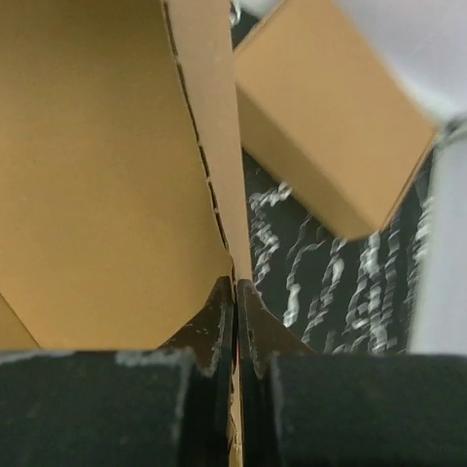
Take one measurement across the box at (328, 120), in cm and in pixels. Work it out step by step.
Actual span ≈ 26.1 cm
Opposite edges: (251, 33), (400, 201)
Span in the image = √((400 − 251)² + (201 − 33)²) = 225 px
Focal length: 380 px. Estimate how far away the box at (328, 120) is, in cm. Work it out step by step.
Depth = focal length × actual span ÷ span in the image = 380 × 26.1 ÷ 225 = 44.1 cm
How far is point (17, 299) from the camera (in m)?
0.24
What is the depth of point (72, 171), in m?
0.20
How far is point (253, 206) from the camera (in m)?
0.45
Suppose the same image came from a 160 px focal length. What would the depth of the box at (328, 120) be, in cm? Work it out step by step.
Depth = focal length × actual span ÷ span in the image = 160 × 26.1 ÷ 225 = 18.6 cm
